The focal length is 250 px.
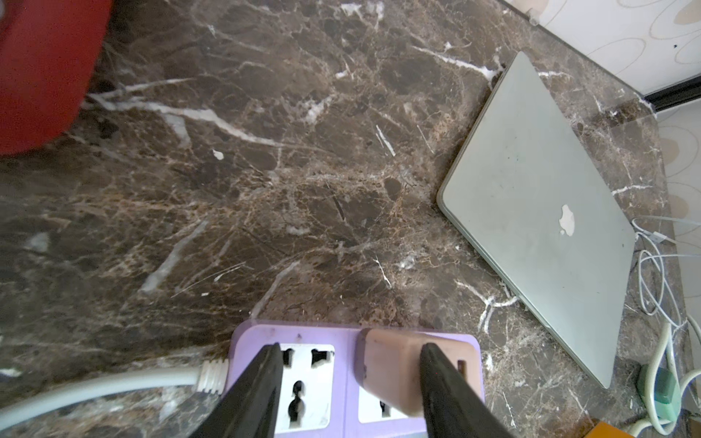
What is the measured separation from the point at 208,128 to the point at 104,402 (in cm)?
13.4

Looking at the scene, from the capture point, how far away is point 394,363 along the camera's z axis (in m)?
0.097

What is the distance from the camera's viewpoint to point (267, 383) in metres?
0.081

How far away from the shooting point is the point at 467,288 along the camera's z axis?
0.704ft

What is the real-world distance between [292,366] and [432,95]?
22.5 centimetres

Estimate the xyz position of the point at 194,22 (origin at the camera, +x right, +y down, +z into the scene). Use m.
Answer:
(-0.089, -0.108, 0.144)

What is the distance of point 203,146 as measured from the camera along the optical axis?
0.139 metres

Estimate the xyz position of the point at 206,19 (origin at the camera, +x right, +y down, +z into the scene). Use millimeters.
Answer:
(-84, -112, 147)

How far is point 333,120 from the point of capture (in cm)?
17.6

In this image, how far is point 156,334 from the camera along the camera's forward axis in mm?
122

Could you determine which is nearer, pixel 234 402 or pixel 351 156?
pixel 234 402

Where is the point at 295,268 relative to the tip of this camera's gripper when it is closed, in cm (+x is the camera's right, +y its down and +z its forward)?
(-3.2, -2.1, 5.8)

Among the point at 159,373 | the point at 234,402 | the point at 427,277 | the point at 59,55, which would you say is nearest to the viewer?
the point at 234,402

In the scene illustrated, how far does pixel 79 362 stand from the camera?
0.109 m

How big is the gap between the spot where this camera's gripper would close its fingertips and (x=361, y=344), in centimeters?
3.0

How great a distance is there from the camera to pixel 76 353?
0.109 meters

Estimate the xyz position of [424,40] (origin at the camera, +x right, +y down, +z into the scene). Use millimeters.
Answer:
(70, -153, 224)

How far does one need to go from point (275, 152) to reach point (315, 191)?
3.4cm

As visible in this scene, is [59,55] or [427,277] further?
[427,277]

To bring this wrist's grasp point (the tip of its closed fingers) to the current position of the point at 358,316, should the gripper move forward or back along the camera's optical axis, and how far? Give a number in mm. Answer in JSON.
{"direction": "forward", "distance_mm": 73}

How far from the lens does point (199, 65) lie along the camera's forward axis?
14.3cm

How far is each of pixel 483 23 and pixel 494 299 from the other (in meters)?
0.273

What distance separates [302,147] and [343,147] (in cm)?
3.0

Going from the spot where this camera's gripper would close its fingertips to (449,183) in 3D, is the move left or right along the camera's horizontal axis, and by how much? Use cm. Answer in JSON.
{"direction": "right", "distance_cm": 8.4}

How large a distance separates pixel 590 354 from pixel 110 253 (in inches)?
16.65

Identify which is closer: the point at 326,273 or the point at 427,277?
the point at 326,273

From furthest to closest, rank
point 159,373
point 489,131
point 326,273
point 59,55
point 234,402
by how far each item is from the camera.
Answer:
point 489,131 > point 326,273 > point 159,373 > point 59,55 > point 234,402
